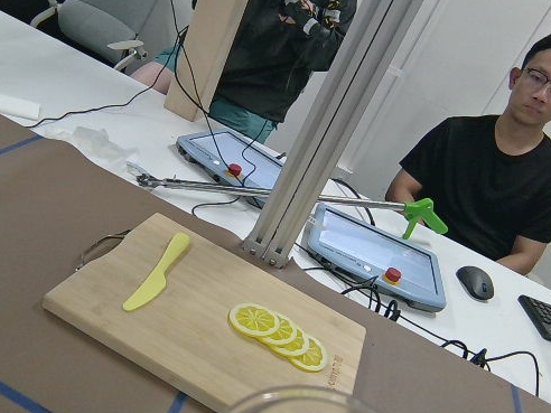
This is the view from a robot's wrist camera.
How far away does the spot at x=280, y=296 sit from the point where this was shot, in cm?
Roughly 67.2 centimeters from the viewpoint.

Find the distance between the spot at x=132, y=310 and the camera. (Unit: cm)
Depth: 54.1 centimeters.

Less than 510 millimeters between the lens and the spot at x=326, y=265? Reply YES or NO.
NO.

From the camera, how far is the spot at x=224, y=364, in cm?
53.2 centimeters, roughly.

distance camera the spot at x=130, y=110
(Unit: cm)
Roughly 128.8 centimeters.

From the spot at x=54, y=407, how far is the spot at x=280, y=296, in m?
About 0.315 meters.

